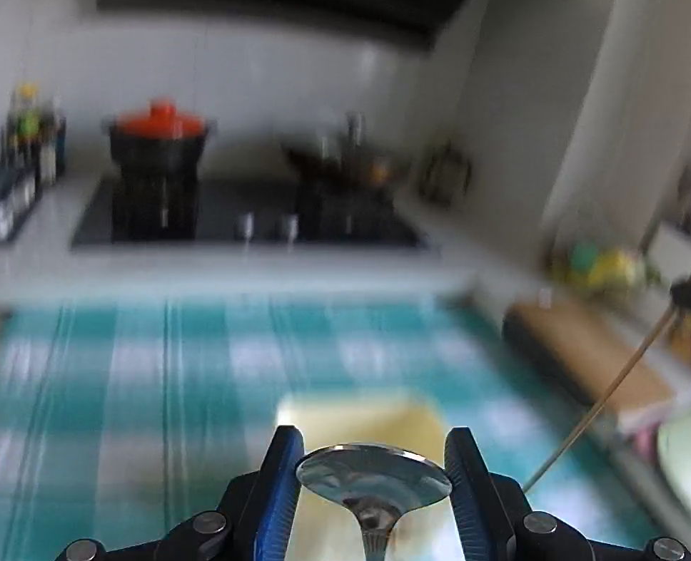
Prompt: Which one's further back, the surface at (589, 399) or the surface at (542, 31)?
Response: the surface at (542, 31)

Prompt: Work out how far the surface at (676, 349) is from the surface at (542, 31).
Response: 88.5 centimetres

Prompt: The surface at (313, 107) is how far from the camera?
Response: 116.6 centimetres

